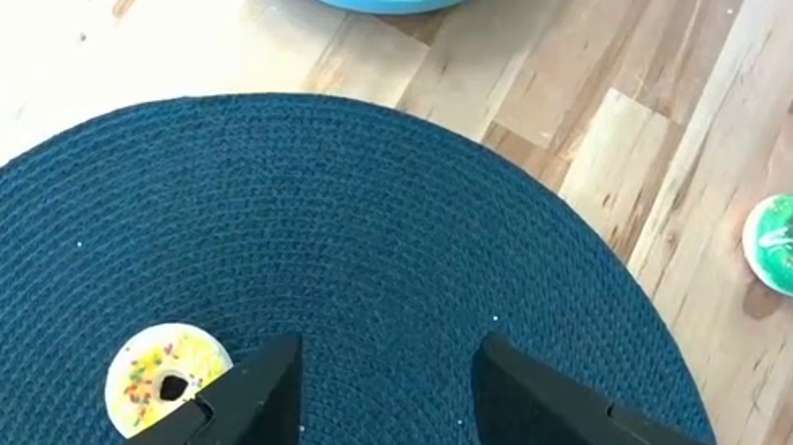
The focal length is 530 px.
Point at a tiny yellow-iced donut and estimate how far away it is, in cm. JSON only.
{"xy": [170, 361], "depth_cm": 20.7}
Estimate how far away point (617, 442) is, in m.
0.063
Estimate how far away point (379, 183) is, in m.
0.243
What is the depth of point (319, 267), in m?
0.234
